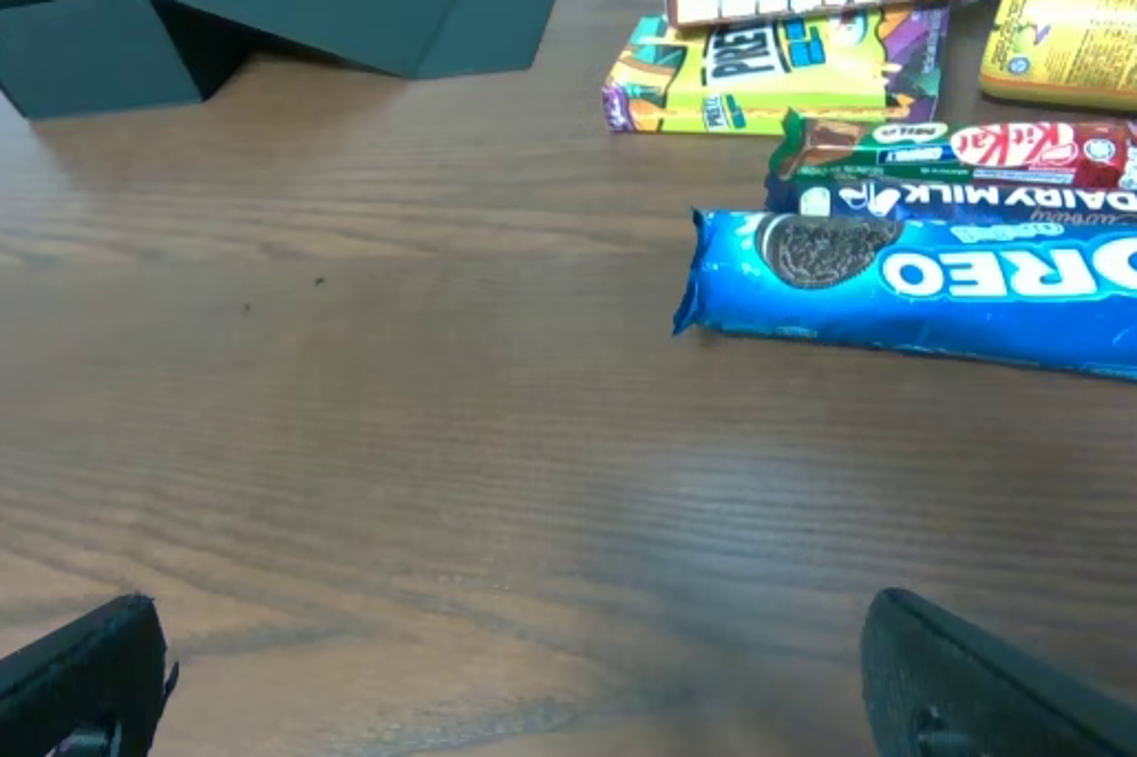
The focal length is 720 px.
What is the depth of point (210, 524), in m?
0.273
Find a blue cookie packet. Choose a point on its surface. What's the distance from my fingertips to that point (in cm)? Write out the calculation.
Where the fingertips would meet: pixel (500, 650), depth ≈ 9.5 cm
Blue cookie packet: pixel (1049, 294), depth ≈ 21.4 cm
Forward = object depth − fingertip depth = 21.4 − 9.5 = 11.9 cm
Right of the fingertips ≈ 16.6 cm
Down from the fingertips ≈ -6.3 cm
Distance = √(forward² + right² + down²) = √(11.9² + 16.6² + (-6.3)²) = 21.4 cm
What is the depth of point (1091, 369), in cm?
22.4
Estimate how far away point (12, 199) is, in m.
0.485
